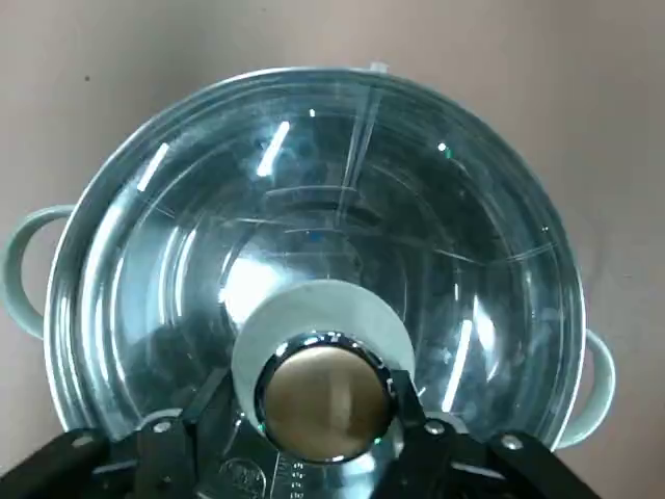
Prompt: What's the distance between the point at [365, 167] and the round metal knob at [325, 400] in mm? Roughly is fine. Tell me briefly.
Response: Estimated: 135 mm.

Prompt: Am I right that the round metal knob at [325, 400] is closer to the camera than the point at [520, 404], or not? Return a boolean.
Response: true

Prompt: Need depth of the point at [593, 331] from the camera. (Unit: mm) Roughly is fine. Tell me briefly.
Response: 335 mm or so.

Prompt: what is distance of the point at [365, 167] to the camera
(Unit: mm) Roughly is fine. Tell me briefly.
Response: 224 mm from the camera.

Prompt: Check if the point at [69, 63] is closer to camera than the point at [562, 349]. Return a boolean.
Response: false

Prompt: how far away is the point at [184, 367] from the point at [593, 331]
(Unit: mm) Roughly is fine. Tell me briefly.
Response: ~321 mm

